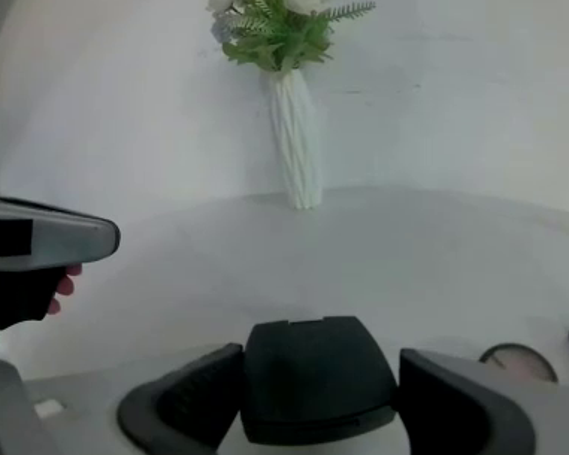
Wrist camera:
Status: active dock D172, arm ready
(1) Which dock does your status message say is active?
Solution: D172
(2) how far away is the small round compact at <518, 361> from the camera in this shot
I need it in inches. Leave out the unit.
Solution: 2.7
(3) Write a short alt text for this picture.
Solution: A robot gripper with a black object between its jaws at a pale table with a vase of flowers.
(4) What's the distance from my viewpoint to pixel <271, 140>? I need it in inches. Leave out the unit.
Solution: 17.3
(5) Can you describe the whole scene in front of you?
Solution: A pale tabletop stands against a white wall, with a white vase of greenery and pale flowers towards the back. A black, squarish object is between your dark gripper jaws in the foreground. At the left, fingertips show beside a grey and black device, and a small round item with a dark rim lies at the right.
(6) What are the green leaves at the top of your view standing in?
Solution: In a white vase
(7) Out of the point at <318, 379> and pixel <368, 94>, which one is the farther away?
Solution: pixel <368, 94>
